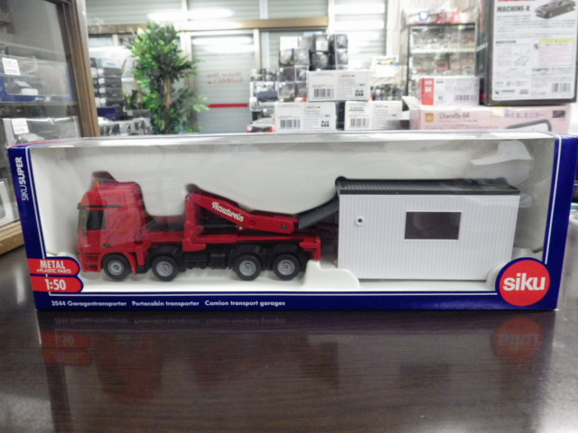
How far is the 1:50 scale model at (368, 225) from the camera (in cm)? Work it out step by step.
Edges: (77, 225), (514, 236)
Real span: about 35.2 cm
Apparent span = sqrt((514 - 77)^2 + (236 - 225)^2) = 437 px
Focal length: about 450 px
Depth = focal length * real span / apparent span = 450 * 35.2 / 437 = 36.2 cm
